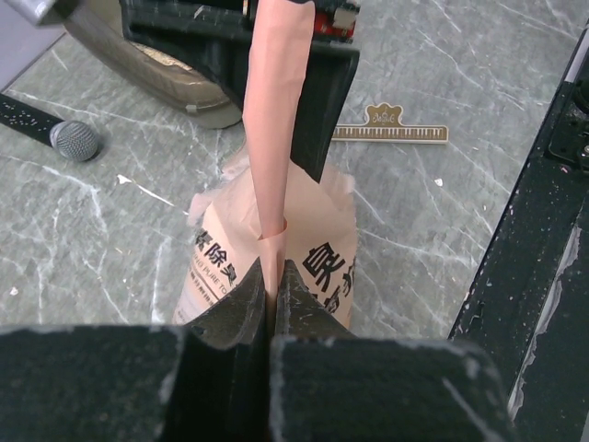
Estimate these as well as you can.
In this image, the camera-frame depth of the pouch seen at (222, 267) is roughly 16.9 centimeters.
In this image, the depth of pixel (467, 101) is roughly 44.3 centimeters.
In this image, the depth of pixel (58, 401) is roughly 3.0 centimeters.
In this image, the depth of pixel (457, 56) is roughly 47.5 centimeters.
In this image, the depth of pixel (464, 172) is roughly 40.5 centimeters.
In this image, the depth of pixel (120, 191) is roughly 45.1 centimeters.
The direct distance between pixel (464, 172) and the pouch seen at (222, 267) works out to 33.6 centimeters.
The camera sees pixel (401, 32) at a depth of 50.5 centimeters.
